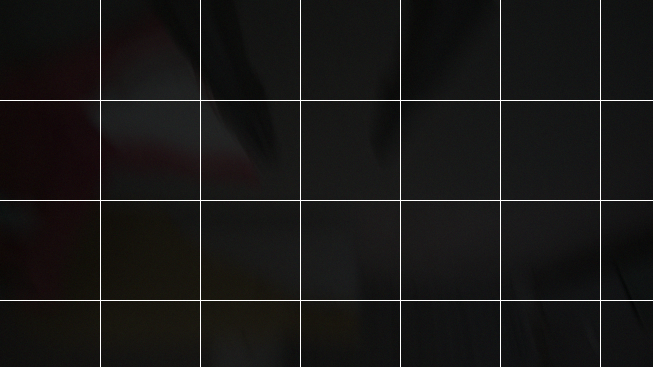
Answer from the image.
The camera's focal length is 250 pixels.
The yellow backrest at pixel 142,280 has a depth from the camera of seventy-one centimetres.
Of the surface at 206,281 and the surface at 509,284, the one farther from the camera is the surface at 509,284.
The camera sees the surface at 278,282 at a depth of one hundred forty-two centimetres.
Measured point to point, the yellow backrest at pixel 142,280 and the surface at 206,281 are thirty-four centimetres apart.
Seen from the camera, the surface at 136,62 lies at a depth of twenty-one centimetres.
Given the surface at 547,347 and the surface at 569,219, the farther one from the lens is the surface at 547,347.
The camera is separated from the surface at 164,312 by seventy-nine centimetres.
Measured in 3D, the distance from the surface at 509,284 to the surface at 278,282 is three hundred centimetres.
